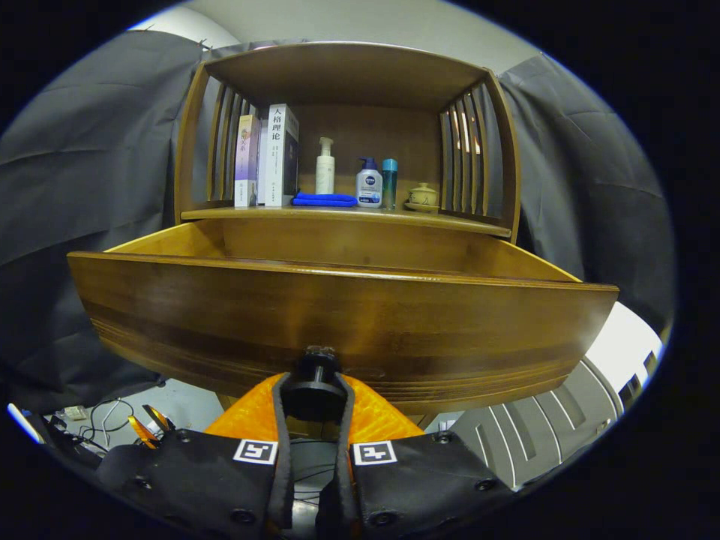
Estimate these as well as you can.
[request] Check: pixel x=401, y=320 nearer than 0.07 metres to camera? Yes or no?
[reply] No
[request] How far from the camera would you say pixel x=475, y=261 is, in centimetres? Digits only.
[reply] 40.7
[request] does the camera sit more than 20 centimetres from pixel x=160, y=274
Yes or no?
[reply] No
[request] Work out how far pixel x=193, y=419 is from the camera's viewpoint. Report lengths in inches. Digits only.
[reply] 23.7
